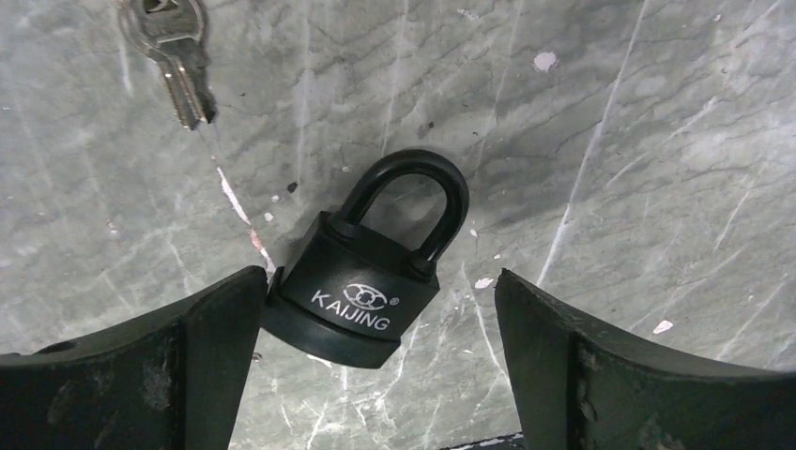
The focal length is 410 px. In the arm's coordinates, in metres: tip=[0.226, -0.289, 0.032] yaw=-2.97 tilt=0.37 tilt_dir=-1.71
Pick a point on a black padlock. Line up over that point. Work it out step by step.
Black padlock: at (355, 286)
Where the gripper would land: (380, 274)
Offset right in the image ≈ -0.009 m
Offset up in the image ≈ 0.000 m
Image right, in the arm's axes = (cos(yaw), sin(yaw)) = (cos(-2.97), sin(-2.97)) = (-0.985, -0.171)
Image up, in the arm's axes = (-sin(yaw), cos(yaw)) = (0.171, -0.985)
Move = offset right · image right + offset up · image up = -0.009 · (-0.985, -0.171) + 0.000 · (0.171, -0.985) = (0.009, 0.002) m
New position = tip + move = (0.226, -0.289) + (0.009, 0.002) = (0.235, -0.287) m
Length of the move = √(0.009² + 0.002²) = 0.009 m
Lined up already (within 0.02 m)? 0.009 < 0.02, so yes
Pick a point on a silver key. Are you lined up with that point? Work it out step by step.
Silver key: at (161, 23)
Where the gripper would land: (380, 274)
Offset right in the image ≈ -0.061 m
Offset up in the image ≈ 0.082 m
Image right, in the arm's axes = (cos(yaw), sin(yaw)) = (cos(-2.97), sin(-2.97)) = (-0.985, -0.171)
Image up, in the arm's axes = (-sin(yaw), cos(yaw)) = (0.171, -0.985)
Move = offset right · image right + offset up · image up = -0.061 · (-0.985, -0.171) + 0.082 · (0.171, -0.985) = (0.074, -0.070) m
New position = tip + move = (0.226, -0.289) + (0.074, -0.070) = (0.300, -0.359) m
Length of the move = √(0.074² + (-0.070)²) = 0.102 m
Lined up (within 0.02 m)? 0.102 ≥ 0.02, so no
